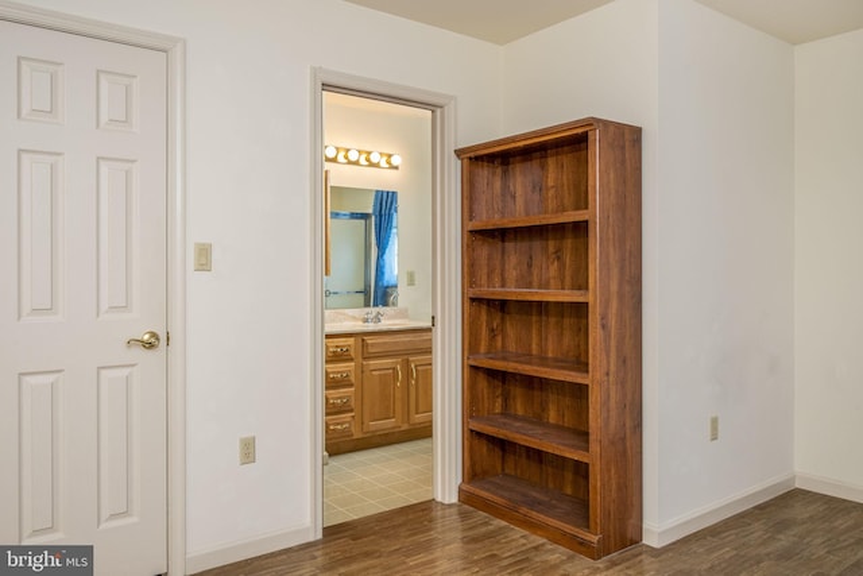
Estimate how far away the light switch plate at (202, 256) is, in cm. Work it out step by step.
Edges: (202, 242), (202, 272)
Actual size ≈ 11.8 cm
Size in pixels = 272 − 242 = 30 px
Focal length ≈ 660 px
Depth = focal length × actual size / size in pixels = 660 × 11.8 / 30 = 259.6 cm
